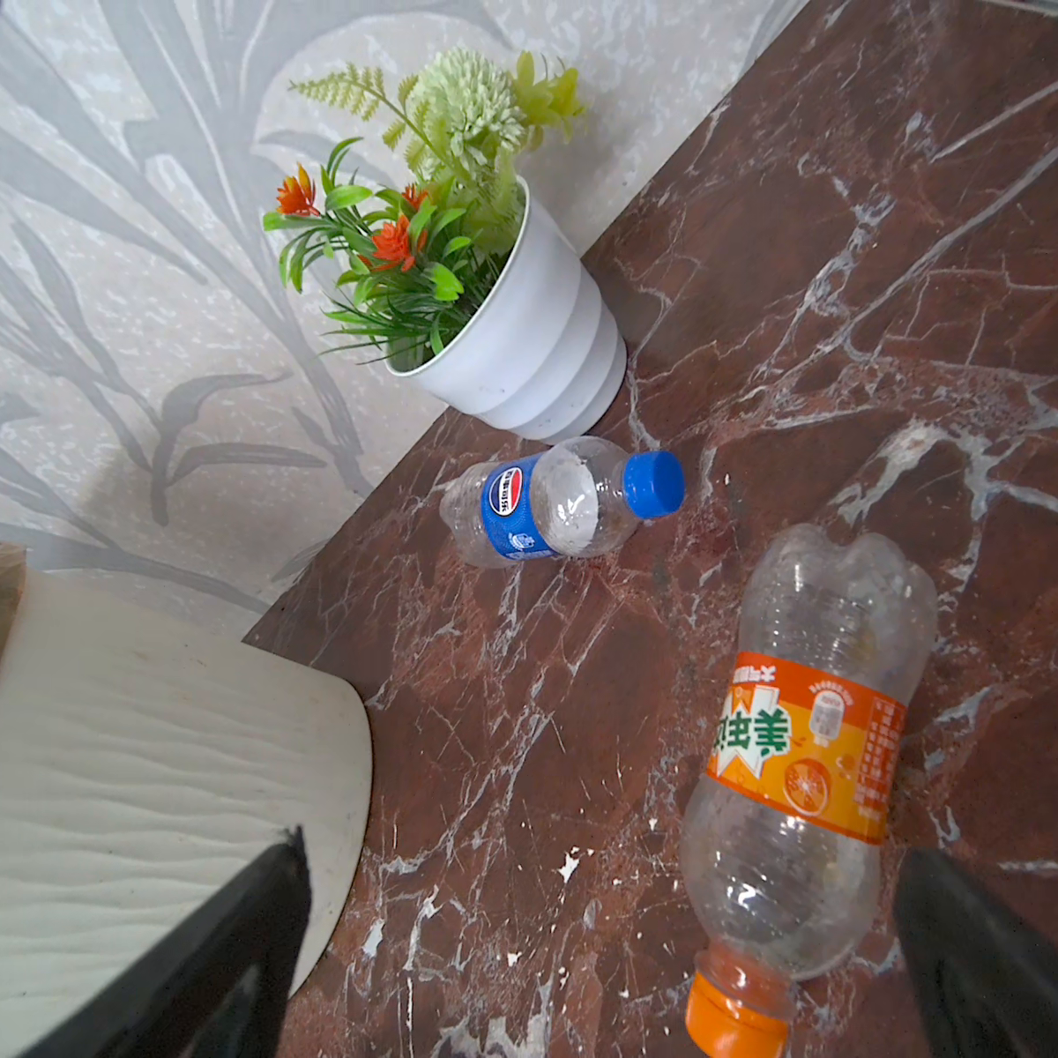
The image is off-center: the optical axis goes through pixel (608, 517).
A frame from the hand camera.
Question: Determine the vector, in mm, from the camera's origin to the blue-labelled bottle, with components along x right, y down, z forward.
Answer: (-15, -15, 310)

